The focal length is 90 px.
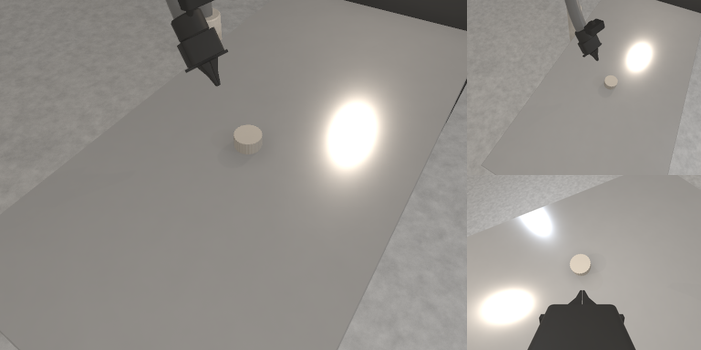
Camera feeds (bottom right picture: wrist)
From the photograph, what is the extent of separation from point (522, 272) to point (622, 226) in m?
0.366

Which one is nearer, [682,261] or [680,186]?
[682,261]

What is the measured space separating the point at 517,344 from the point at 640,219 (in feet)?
1.681

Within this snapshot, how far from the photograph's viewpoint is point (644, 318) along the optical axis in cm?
22.0

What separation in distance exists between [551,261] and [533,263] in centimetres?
6.2

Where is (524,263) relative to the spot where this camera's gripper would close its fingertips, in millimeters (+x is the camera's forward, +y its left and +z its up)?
(153, 195, 48)

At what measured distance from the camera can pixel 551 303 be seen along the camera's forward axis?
0.832 ft

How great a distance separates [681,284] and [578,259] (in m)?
0.275

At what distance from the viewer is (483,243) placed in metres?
0.358

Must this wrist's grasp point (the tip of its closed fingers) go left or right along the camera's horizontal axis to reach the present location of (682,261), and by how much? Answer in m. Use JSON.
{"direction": "right", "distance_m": 0.279}

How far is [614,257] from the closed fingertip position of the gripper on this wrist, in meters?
0.175

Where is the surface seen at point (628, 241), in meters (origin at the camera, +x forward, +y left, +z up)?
(0.298, -0.144, 0.068)

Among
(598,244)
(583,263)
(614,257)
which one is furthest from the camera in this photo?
(598,244)

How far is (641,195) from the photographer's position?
0.364 meters

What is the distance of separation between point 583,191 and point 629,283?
0.418 meters

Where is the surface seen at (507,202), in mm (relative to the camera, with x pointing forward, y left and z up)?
(1696, 1411, 1103)

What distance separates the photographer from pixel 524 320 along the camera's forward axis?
0.807ft

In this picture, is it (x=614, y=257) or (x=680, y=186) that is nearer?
(x=614, y=257)

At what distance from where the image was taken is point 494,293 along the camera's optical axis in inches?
11.04

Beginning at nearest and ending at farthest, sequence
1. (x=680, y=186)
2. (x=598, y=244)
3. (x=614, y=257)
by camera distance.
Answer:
(x=614, y=257)
(x=598, y=244)
(x=680, y=186)

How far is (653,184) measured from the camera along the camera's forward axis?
380mm

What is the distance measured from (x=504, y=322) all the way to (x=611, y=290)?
0.302 metres

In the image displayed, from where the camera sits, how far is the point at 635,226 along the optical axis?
31.6 cm

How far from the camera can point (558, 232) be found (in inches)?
13.40

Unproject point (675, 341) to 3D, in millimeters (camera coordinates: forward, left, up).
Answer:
(200, -198, -172)

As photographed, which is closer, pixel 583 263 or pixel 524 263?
pixel 583 263
